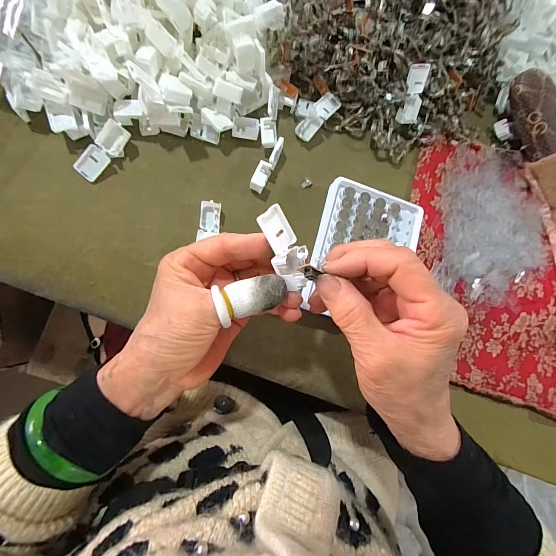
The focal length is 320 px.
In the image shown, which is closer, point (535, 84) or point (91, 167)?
point (91, 167)

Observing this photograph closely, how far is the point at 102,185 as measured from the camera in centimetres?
29.1

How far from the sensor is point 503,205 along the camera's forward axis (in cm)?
35.7

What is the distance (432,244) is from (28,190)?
1.260 feet

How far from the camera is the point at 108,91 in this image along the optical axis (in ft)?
0.915

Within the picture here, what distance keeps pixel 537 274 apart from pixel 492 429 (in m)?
0.173

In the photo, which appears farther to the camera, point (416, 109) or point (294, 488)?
point (416, 109)

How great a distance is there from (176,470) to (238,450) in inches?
2.19

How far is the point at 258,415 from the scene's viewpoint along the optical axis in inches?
13.09

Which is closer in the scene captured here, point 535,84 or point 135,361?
point 135,361

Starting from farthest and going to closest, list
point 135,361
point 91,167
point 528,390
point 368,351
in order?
1. point 528,390
2. point 91,167
3. point 135,361
4. point 368,351

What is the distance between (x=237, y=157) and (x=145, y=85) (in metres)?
0.095

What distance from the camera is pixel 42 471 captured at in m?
0.212

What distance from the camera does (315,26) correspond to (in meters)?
0.306

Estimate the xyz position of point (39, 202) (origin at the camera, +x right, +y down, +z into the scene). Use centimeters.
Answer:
(-20.7, -6.5, 27.9)

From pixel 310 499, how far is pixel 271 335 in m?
0.132

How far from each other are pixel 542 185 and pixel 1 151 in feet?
1.781

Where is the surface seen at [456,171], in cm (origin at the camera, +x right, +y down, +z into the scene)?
(19.8, -11.8, 35.8)

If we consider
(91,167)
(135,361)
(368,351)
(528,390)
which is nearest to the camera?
(368,351)

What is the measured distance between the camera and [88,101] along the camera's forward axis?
27.8 centimetres

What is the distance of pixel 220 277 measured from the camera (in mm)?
237

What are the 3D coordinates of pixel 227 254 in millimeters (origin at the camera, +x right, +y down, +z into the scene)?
(-34, -16, 216)

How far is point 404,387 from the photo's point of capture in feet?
0.578
